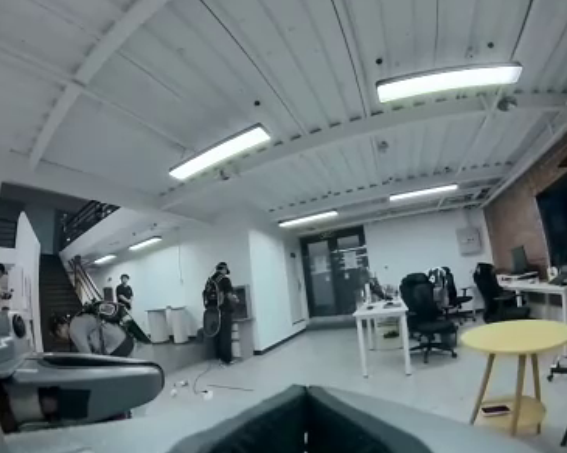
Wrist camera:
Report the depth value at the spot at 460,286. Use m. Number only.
4.10
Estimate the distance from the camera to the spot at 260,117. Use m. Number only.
2.48
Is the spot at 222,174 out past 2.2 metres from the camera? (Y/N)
Y
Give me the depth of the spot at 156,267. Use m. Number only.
5.17
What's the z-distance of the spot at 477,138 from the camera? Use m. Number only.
2.34
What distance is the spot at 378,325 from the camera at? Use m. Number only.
4.14
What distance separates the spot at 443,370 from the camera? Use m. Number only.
1.89
